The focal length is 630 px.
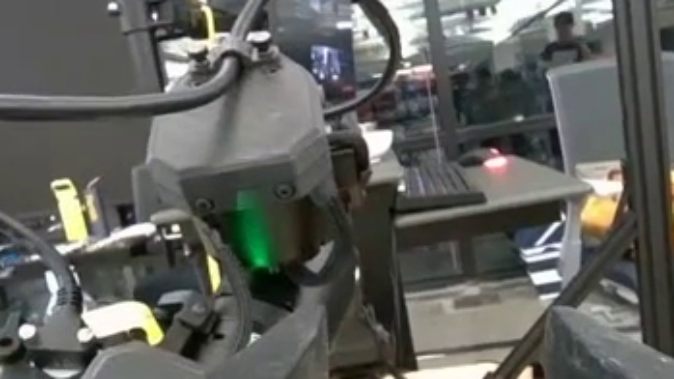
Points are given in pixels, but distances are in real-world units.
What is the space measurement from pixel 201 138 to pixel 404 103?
3469 millimetres

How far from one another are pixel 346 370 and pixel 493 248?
115.83 inches

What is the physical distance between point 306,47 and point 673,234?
0.778 metres

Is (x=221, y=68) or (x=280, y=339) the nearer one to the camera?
(x=280, y=339)

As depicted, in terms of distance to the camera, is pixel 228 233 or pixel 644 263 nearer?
pixel 228 233

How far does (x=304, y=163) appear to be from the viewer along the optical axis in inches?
9.22

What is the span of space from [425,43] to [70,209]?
2119 millimetres

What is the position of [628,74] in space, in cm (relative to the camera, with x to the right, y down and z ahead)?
(31.0, -12.2, 65.6)

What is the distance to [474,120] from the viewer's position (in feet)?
12.068

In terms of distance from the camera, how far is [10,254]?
90.49 inches

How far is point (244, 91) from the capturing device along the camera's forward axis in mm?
256

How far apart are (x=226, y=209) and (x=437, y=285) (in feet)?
11.351

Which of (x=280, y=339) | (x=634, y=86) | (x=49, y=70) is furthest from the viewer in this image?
(x=49, y=70)

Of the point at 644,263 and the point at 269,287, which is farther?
the point at 644,263

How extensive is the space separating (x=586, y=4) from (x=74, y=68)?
2777mm

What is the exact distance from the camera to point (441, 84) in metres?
3.591

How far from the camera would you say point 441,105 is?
360.9cm

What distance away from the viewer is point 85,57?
322.1cm

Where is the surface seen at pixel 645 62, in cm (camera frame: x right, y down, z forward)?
(32.4, -13.2, 64.6)

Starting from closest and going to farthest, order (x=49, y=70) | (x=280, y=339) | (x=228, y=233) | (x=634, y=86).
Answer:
(x=280, y=339), (x=228, y=233), (x=634, y=86), (x=49, y=70)

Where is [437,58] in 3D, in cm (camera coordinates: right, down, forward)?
(57.4, -73.8, 358.3)

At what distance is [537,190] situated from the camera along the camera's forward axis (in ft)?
3.760

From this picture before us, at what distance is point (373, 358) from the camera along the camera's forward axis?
2.411ft
